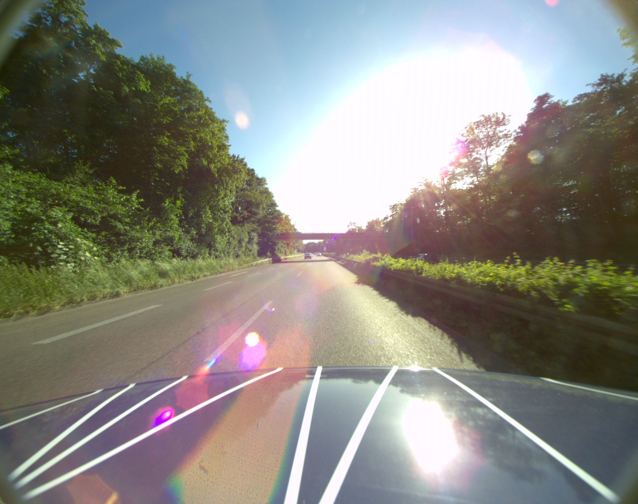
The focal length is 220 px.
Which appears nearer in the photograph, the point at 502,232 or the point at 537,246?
the point at 537,246

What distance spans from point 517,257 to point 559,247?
9.97 feet

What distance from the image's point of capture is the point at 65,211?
410 inches

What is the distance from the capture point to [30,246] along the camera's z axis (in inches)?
334

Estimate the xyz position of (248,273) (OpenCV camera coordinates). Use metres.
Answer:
(-6.27, 1.67, 19.53)

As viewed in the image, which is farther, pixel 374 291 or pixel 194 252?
pixel 194 252

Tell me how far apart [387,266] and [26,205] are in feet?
49.5

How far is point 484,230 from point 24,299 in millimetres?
37703

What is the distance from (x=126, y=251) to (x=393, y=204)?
68.3 metres

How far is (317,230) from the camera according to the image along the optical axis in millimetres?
50312

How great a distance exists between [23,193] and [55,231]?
1.86 meters

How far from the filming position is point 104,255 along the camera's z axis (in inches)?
448

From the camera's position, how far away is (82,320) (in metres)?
6.24

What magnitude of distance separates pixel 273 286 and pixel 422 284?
23.9 ft

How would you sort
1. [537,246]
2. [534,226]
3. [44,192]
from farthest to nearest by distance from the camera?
[537,246] > [534,226] > [44,192]

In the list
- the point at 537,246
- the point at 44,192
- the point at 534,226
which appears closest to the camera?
the point at 44,192

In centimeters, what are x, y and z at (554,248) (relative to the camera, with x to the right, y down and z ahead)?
(2255, -60, 2160)

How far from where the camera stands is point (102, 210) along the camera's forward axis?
12.2 meters

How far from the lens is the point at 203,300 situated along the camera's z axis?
849 centimetres

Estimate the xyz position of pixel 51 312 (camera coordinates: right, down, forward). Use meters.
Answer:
(-8.25, 1.78, 6.87)

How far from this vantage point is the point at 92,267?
10.3 m

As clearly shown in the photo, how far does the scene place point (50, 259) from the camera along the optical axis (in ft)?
28.3
